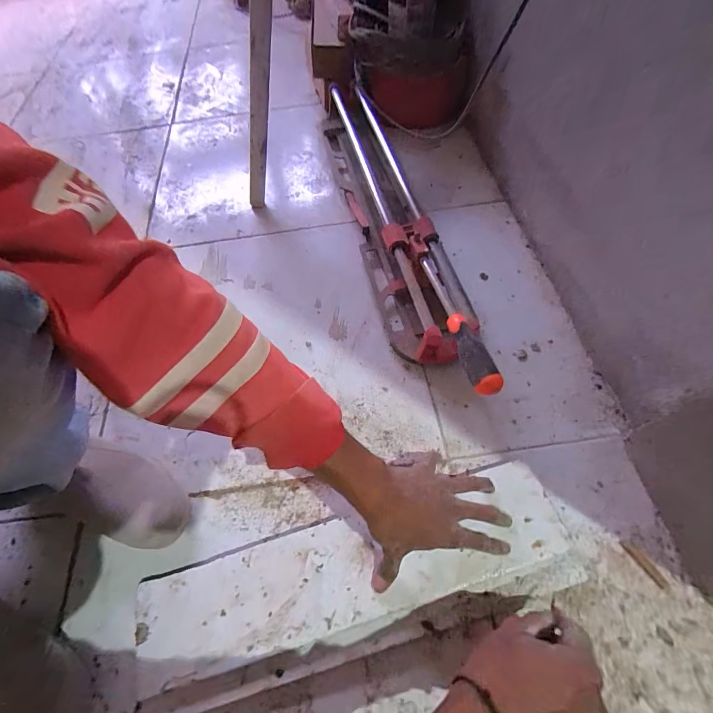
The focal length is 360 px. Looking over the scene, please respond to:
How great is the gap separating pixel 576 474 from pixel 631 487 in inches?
2.52

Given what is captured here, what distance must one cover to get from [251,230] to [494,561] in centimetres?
72.0

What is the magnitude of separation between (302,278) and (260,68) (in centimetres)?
37.7

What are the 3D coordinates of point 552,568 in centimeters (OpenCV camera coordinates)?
(21.7, 23.9, 41.0)

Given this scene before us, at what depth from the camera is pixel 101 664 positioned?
0.38 m

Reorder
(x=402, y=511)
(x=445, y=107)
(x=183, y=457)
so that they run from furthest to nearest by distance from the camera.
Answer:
(x=445, y=107) > (x=183, y=457) > (x=402, y=511)

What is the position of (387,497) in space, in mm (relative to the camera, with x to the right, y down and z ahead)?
(28, 134, 337)

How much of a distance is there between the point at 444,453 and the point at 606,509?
200 mm

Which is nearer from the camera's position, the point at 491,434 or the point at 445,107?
the point at 491,434

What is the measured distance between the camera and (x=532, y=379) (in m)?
0.55

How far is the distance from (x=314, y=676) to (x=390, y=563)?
0.459ft

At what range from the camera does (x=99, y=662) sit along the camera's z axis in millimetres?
380

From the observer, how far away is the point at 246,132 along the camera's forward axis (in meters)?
0.96

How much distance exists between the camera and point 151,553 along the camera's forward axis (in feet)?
1.41

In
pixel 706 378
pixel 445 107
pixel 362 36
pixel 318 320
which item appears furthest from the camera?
pixel 445 107

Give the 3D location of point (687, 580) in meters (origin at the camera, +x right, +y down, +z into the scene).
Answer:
(0.368, 0.252, 0.419)

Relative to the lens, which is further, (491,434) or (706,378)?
(491,434)

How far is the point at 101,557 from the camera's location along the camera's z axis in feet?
1.38

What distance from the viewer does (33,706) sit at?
0.34m

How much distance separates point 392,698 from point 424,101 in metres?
1.20

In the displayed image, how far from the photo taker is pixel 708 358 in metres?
0.39

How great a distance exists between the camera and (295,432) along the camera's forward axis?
11.55 inches

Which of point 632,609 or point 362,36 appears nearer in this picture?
point 632,609
